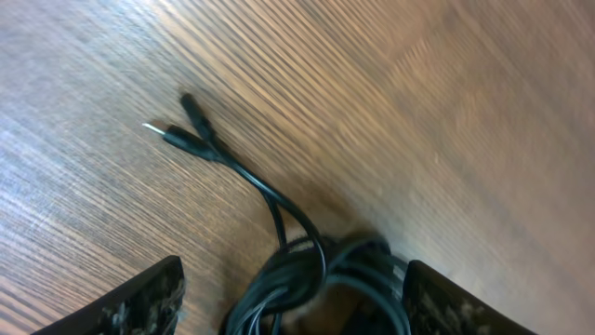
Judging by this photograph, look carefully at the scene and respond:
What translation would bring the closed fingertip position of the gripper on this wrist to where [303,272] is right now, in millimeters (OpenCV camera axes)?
(3, 14, 42)

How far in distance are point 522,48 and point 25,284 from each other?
0.25 meters

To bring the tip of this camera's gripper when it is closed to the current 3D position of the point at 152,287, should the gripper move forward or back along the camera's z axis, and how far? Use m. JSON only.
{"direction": "back", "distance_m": 0.020}

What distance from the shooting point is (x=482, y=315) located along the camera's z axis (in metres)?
0.06

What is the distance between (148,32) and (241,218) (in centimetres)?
8.6

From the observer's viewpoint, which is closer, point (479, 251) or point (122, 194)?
point (122, 194)

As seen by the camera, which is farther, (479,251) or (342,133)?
(479,251)

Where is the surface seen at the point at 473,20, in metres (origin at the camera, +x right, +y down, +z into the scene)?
(0.082, -0.069, 0.140)

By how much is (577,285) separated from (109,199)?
0.26 metres

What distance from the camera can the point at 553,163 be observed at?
162 mm

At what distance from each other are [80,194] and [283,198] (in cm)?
8.5

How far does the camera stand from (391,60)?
137 mm

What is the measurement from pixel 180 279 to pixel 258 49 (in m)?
0.09

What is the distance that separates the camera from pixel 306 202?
0.467 feet

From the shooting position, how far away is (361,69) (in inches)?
5.33

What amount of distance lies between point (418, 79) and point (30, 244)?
0.18 meters

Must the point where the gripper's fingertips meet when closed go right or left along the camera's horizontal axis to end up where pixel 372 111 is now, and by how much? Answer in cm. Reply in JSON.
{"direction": "right", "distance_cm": 3.5}

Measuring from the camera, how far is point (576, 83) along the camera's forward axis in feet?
0.51

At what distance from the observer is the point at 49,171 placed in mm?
122

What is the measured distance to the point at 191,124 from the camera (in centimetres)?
12.8

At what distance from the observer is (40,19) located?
0.11 meters

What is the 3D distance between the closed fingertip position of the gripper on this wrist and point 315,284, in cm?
4.7

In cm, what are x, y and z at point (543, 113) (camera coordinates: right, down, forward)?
(12.8, -2.8, 15.5)

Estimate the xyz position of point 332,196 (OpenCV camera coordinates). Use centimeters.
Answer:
(1.6, 1.3, 14.4)
